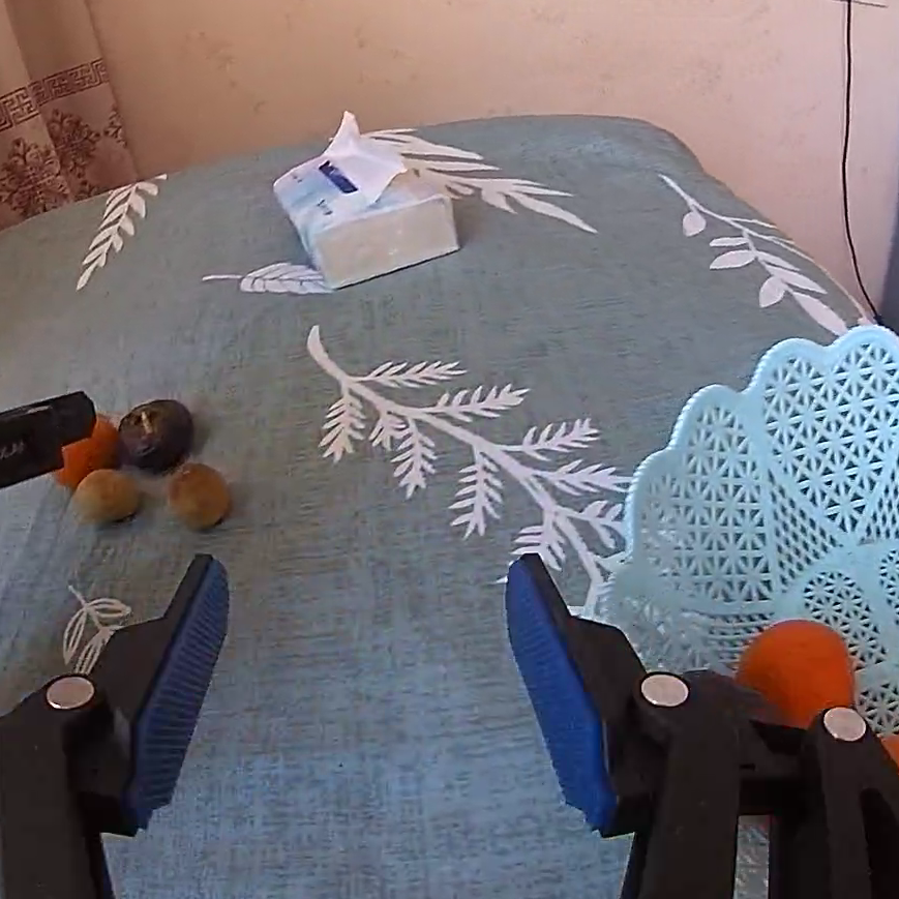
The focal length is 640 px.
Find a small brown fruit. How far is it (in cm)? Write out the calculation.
Pixel: (199, 496)
Edges: (172, 475), (223, 516)
Span in pixels = √((223 - 172)² + (516 - 475)²) = 65 px
Physical span ≈ 2.8 cm
Depth = focal length × physical span / span in pixels = 640 × 2.8 / 65 = 27.6 cm
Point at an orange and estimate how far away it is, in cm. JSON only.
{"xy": [796, 663], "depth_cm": 13.0}
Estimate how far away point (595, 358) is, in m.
0.297
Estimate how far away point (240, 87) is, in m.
1.060
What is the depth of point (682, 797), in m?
0.056
